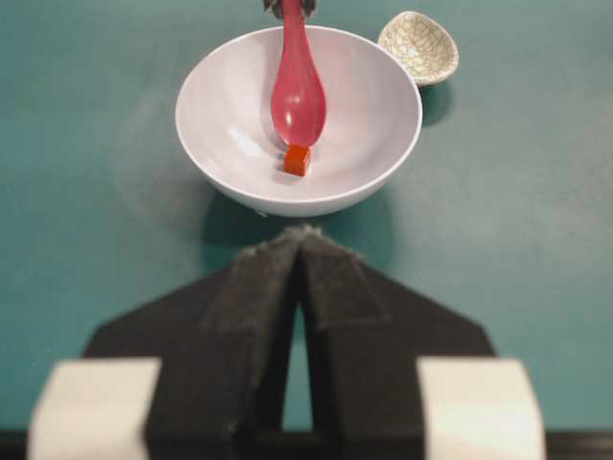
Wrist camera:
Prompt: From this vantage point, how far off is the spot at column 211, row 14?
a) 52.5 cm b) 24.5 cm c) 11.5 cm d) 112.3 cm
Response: a

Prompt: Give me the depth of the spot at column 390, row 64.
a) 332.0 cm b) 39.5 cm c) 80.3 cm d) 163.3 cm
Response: b

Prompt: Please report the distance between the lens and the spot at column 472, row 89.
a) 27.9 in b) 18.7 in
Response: b

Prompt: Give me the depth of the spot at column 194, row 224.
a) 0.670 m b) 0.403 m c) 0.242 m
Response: b

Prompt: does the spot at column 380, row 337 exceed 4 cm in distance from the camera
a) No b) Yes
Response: b

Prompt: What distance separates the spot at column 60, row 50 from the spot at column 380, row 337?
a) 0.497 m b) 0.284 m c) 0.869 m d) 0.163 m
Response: a

